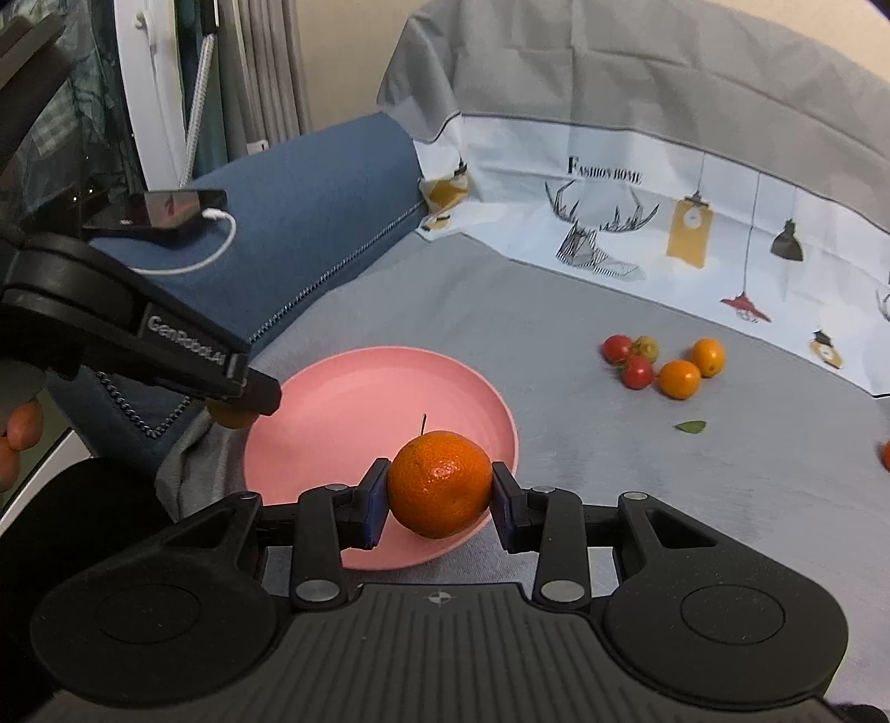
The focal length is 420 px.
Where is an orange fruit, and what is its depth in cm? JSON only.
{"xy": [440, 475], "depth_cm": 12.1}
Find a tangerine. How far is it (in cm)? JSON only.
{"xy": [709, 355], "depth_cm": 35.0}
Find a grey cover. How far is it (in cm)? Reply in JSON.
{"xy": [783, 470], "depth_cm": 27.1}
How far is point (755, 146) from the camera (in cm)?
41.2
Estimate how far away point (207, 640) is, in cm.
4.1
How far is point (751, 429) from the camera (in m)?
0.310
